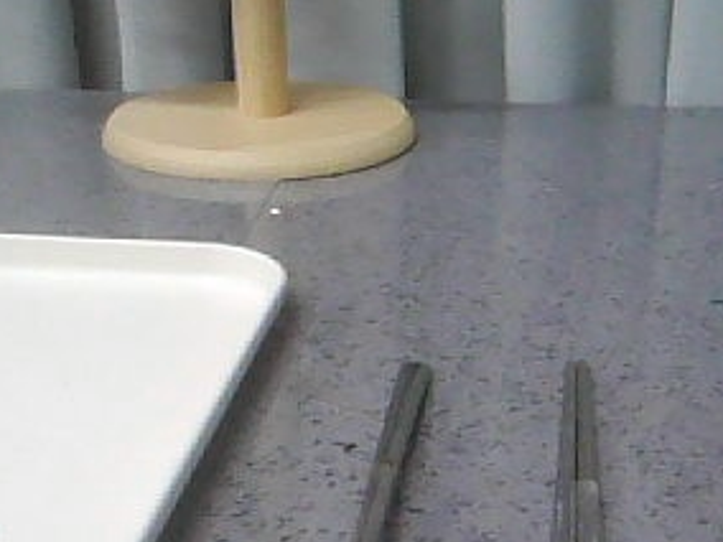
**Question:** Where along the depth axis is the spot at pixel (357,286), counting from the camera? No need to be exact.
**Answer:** 0.44 m

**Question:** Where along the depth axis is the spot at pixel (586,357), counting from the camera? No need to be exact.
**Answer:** 0.39 m

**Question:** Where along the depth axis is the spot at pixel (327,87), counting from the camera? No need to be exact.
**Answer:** 0.69 m

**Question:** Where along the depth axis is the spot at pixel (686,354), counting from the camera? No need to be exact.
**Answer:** 0.39 m

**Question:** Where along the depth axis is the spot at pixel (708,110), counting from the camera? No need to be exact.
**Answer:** 0.67 m

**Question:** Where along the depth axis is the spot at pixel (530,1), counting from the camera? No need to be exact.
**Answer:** 0.68 m

